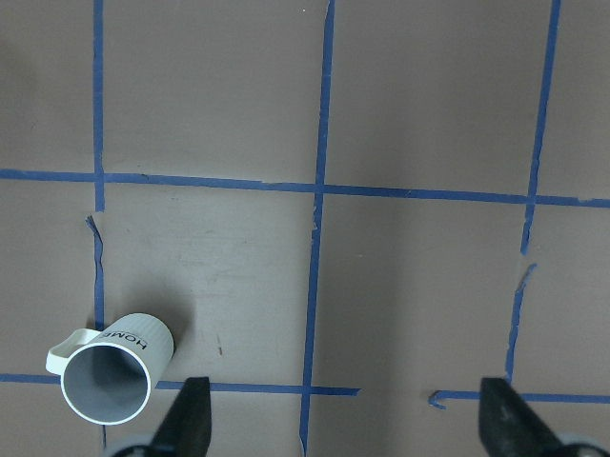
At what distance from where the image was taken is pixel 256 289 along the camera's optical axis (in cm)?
50.2

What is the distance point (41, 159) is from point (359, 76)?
1.157ft

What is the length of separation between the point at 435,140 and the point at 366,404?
1.036ft

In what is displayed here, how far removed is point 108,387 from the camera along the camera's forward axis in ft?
1.525

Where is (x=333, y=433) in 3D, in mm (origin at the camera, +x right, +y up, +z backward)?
(31, -244, -529)

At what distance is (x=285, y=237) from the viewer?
1.622 ft

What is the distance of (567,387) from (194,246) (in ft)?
1.548

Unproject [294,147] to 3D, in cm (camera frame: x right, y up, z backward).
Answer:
(-1.5, 9.1, -48.1)

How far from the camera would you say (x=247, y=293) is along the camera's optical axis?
502mm

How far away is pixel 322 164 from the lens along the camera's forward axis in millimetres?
484

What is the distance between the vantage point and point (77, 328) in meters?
0.503

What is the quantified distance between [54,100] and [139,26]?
0.119 meters

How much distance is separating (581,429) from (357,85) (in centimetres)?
49.4

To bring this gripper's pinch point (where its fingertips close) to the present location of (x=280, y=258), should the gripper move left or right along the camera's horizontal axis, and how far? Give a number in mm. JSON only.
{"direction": "left", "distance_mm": 43}

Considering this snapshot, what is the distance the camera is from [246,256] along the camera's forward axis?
1.627 feet

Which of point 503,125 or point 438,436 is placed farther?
point 438,436

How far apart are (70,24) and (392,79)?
1.118ft

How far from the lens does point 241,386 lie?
0.517m

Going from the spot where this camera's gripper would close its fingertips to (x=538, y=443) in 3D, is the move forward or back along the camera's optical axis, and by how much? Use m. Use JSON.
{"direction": "back", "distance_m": 0.050}

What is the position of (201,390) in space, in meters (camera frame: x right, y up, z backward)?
(-0.032, -0.049, -0.135)

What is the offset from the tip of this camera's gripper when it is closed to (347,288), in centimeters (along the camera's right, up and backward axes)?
(3.3, -0.9, -34.4)

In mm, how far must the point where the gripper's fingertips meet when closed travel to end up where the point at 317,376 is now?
376

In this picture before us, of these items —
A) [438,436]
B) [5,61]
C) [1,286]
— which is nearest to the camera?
[5,61]

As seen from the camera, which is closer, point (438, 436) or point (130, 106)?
point (130, 106)

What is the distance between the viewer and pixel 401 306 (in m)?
0.509

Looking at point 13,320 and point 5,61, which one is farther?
point 13,320

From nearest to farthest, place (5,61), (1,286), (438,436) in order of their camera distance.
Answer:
(5,61)
(1,286)
(438,436)
